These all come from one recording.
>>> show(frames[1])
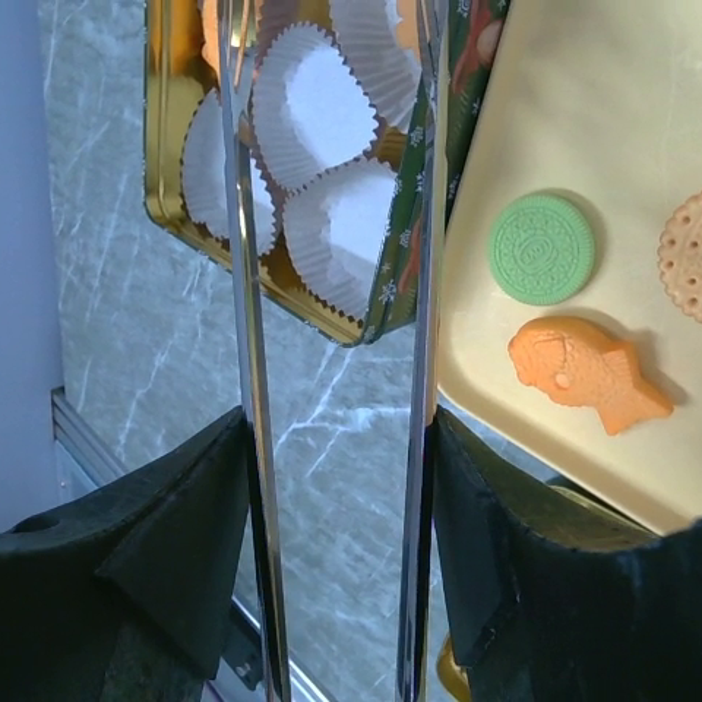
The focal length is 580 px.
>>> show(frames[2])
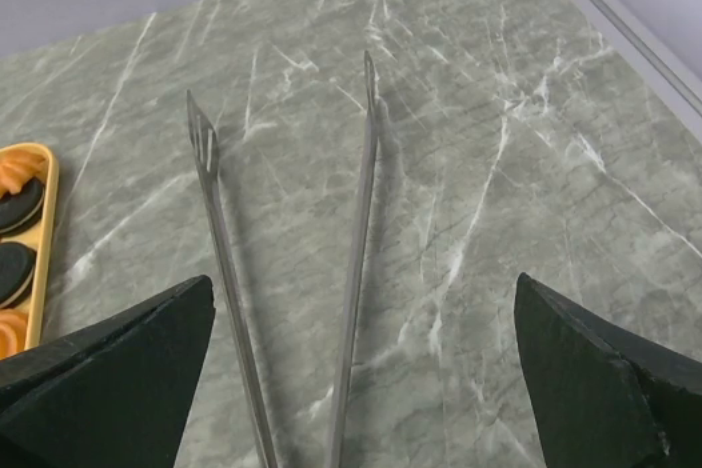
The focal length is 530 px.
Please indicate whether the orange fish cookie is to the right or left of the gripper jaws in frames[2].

left

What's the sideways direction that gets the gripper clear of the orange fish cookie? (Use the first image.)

left

